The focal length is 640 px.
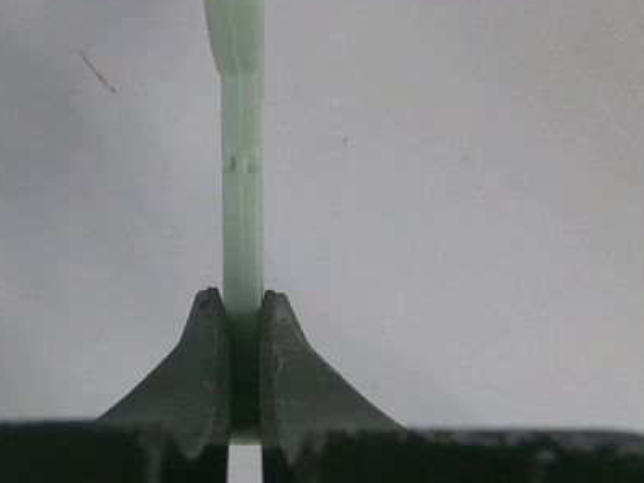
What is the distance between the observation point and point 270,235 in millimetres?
315

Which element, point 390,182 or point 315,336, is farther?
point 315,336

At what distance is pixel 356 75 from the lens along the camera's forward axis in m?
0.29

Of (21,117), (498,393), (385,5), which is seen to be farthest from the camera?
(498,393)

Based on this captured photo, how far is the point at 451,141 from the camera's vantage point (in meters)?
0.30

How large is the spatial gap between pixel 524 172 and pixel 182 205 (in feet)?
0.54

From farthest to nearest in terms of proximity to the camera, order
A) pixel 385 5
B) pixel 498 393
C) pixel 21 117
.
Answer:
pixel 498 393
pixel 21 117
pixel 385 5

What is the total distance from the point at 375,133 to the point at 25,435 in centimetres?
27.2

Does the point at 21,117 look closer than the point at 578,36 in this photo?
No

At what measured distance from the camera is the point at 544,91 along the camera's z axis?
0.29 metres

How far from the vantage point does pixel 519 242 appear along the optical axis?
31.0cm

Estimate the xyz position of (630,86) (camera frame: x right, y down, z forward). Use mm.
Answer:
(133, -67, 285)

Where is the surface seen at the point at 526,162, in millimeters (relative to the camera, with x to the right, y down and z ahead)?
(92, -36, 297)

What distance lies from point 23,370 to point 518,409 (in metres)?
0.27

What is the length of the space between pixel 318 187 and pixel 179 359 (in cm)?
21.2

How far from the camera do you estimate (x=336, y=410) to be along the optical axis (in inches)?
3.29

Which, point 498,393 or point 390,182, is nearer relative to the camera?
point 390,182

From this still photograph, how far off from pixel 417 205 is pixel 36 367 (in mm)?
229

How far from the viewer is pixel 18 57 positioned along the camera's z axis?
292mm

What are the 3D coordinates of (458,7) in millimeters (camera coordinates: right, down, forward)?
(59, -102, 277)

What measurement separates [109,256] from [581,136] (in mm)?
235

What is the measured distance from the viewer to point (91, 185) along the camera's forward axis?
0.31 m

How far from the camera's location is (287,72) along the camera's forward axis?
0.29m
